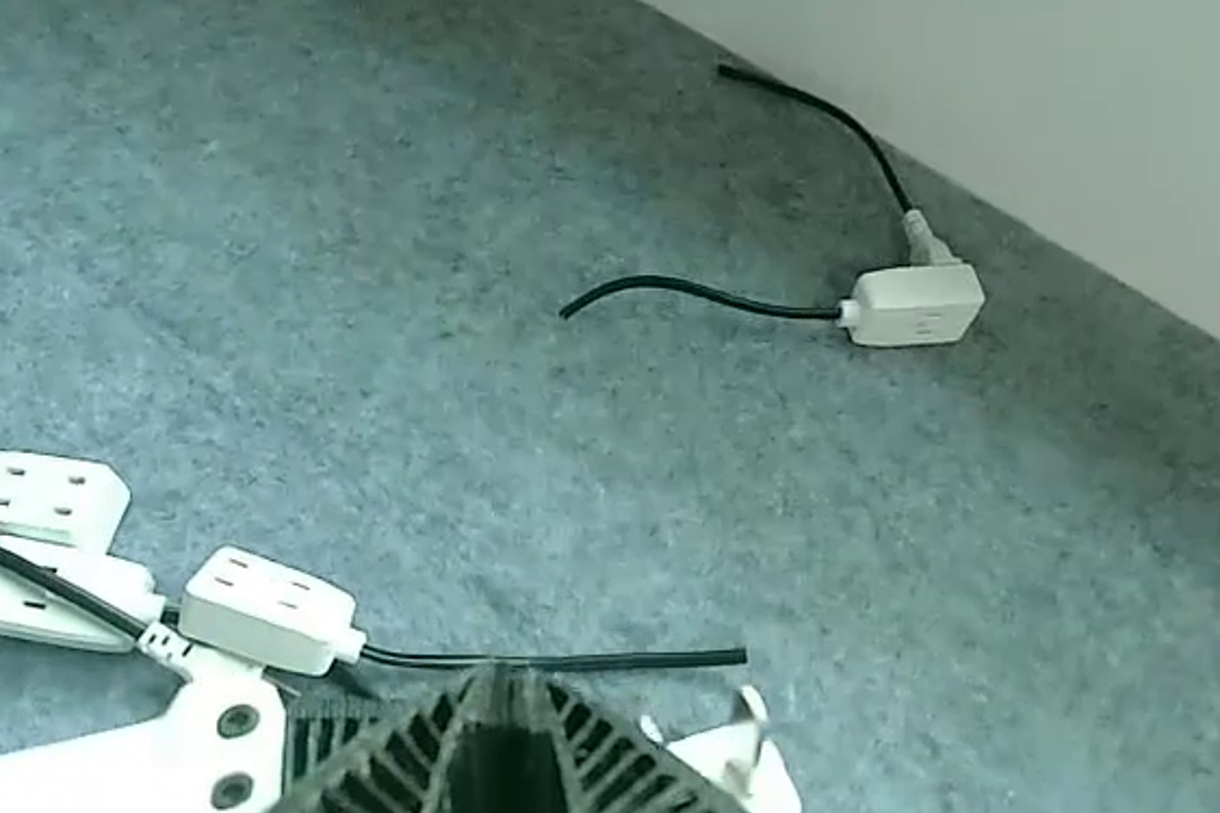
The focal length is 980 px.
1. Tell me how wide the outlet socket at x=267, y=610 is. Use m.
Roughly 0.031 metres.
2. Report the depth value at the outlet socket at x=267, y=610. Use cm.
29.2 centimetres or so.
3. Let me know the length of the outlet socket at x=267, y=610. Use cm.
It's about 5.5 centimetres long.
